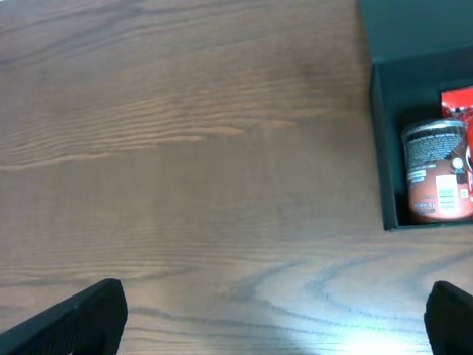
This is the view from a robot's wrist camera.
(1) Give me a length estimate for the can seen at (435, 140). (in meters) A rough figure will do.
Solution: 0.10 meters
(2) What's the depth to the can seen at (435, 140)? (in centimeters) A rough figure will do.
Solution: 33 centimeters
